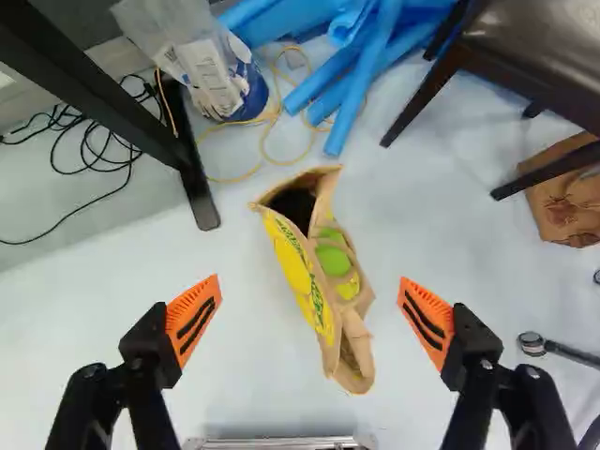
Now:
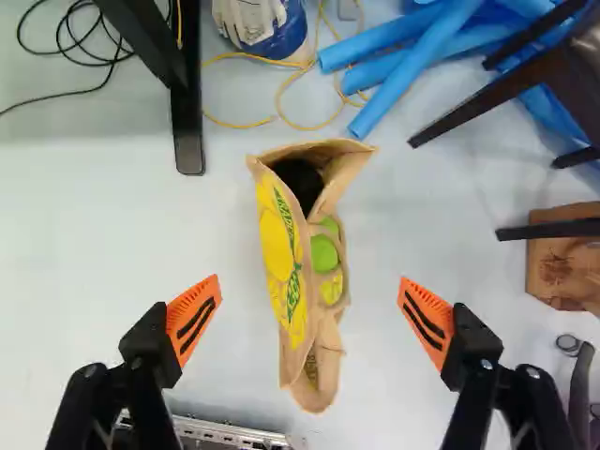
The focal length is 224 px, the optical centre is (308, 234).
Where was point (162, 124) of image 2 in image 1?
[179, 197]
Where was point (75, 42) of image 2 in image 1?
[97, 156]
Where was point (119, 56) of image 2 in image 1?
[133, 156]
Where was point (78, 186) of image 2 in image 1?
[128, 265]
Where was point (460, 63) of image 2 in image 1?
[404, 63]
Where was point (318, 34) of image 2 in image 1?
[278, 88]
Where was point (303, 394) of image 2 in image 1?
[348, 381]
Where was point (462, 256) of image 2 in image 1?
[466, 225]
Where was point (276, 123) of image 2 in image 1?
[265, 167]
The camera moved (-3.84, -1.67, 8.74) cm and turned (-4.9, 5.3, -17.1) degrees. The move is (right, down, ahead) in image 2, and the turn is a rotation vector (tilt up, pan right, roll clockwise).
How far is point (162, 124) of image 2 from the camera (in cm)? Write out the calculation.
In image 1: (179, 197)
Lens distortion: small
Corrected for the turn = (179, 197) rotated by (4.9, -5.3, 17.1) degrees = (168, 131)
Disparity in y = 131 - 124 = 7 px, too small to triangulate
Depth by eye ~ 61.3 cm
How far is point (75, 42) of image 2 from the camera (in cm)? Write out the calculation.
In image 1: (97, 156)
Lens distortion: too large to triangulate
Depth by eye ~ 57.6 cm
